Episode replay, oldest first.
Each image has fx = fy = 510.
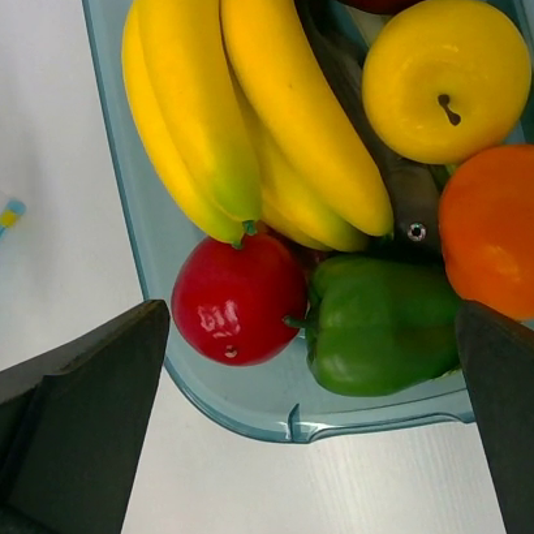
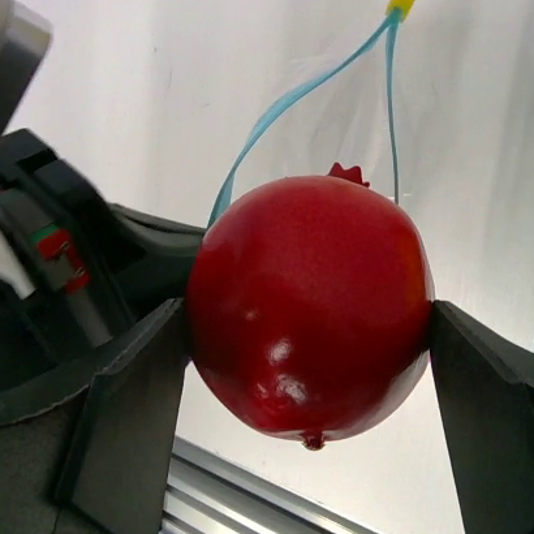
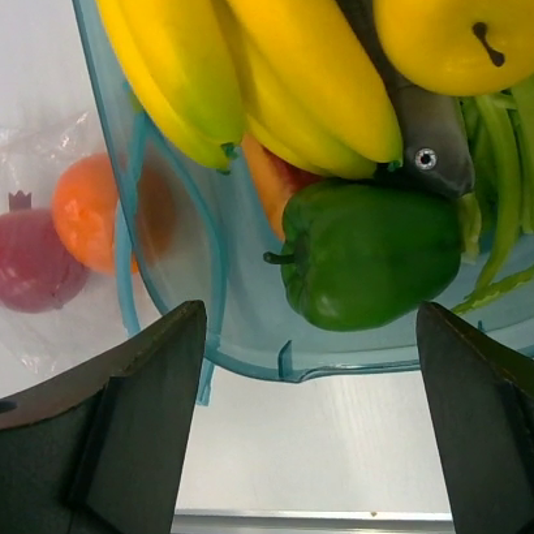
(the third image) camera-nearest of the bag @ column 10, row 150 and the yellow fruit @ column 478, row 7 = The yellow fruit.
